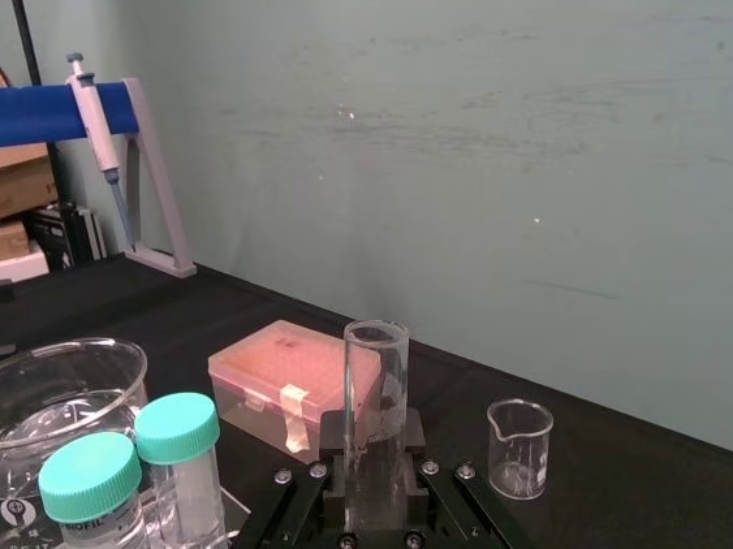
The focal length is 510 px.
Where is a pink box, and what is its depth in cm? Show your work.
Pixel: (277, 379)
Opposite edges: (251, 433), (303, 328)
Apparent span = sqrt((303 - 251)^2 + (433 - 328)^2) = 117 px
Real span ≈ 9.2 cm
Distance from the camera = focal length * real span / apparent span = 510 * 9.2 / 117 = 40.1 cm
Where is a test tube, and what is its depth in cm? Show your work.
Pixel: (176, 426)
Opposite edges: (150, 474), (216, 469)
Apparent span = sqrt((216 - 150)^2 + (474 - 469)^2) = 66 px
Real span ≈ 2.8 cm
Distance from the camera = focal length * real span / apparent span = 510 * 2.8 / 66 = 21.6 cm
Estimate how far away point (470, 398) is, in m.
0.421
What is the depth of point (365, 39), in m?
0.796
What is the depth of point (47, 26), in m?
1.586
